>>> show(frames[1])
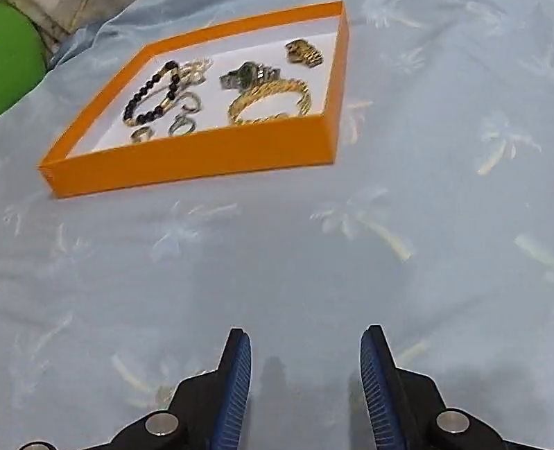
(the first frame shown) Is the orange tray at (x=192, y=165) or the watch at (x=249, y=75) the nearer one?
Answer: The closer one is the orange tray.
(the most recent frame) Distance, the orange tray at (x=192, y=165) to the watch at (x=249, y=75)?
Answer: Roughly 4.1 inches.
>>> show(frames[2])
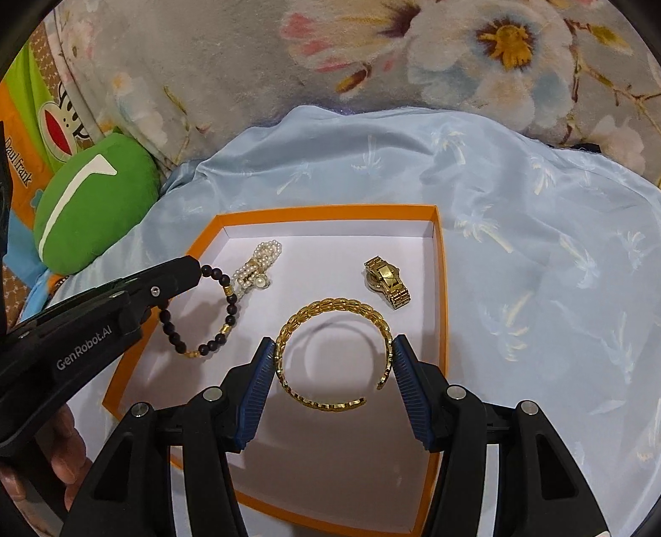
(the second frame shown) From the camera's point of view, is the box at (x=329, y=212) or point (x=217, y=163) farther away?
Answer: Point (x=217, y=163) is further away.
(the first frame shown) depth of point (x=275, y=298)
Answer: About 6.9 inches from the camera.
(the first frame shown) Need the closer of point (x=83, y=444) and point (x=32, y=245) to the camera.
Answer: I'd say point (x=83, y=444).
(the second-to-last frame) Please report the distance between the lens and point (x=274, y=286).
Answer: I'd say 7.1 inches.
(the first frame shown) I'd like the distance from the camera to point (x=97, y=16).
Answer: About 22.9 inches.
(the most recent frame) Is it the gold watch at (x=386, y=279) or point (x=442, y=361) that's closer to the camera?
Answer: Point (x=442, y=361) is closer to the camera.
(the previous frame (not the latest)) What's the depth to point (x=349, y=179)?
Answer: Roughly 8.6 inches from the viewpoint.
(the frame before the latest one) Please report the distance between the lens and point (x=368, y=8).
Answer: About 14.5 inches from the camera.
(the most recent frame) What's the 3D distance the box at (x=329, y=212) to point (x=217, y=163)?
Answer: It's about 9.8 inches.
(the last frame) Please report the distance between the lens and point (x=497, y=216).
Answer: Somewhere near 7.2 inches.
